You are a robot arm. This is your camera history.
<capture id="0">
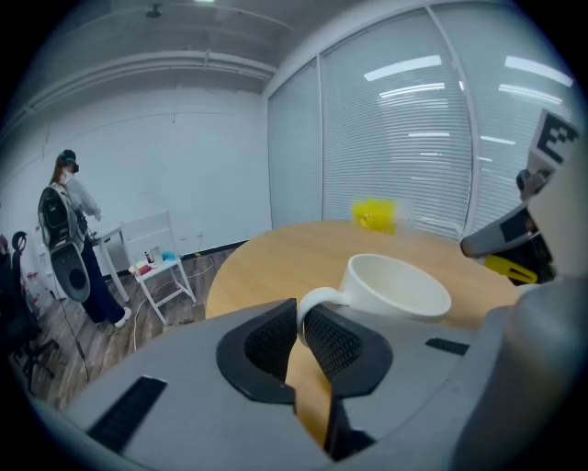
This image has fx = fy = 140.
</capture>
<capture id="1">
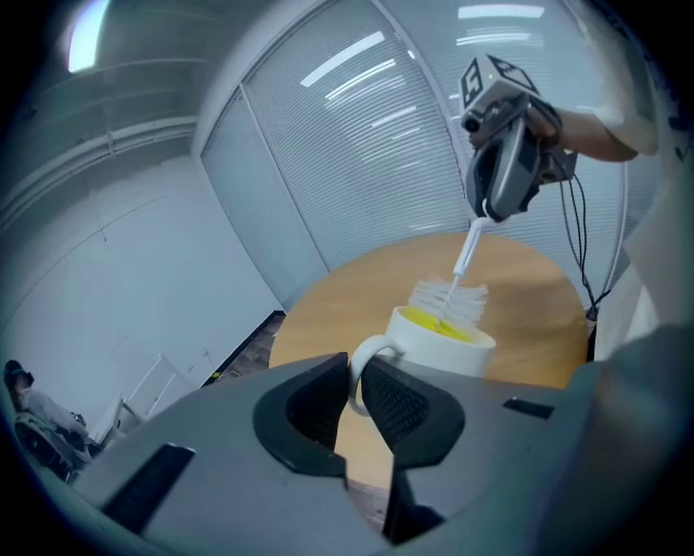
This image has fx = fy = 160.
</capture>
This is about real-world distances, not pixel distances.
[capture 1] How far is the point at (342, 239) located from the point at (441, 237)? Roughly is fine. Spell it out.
two feet
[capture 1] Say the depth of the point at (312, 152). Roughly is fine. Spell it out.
three feet
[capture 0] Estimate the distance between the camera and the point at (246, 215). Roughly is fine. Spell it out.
seven feet
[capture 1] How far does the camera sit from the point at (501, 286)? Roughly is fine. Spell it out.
one foot
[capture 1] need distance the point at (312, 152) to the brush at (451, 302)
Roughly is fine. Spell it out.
four feet
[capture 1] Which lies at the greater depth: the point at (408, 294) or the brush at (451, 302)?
the point at (408, 294)
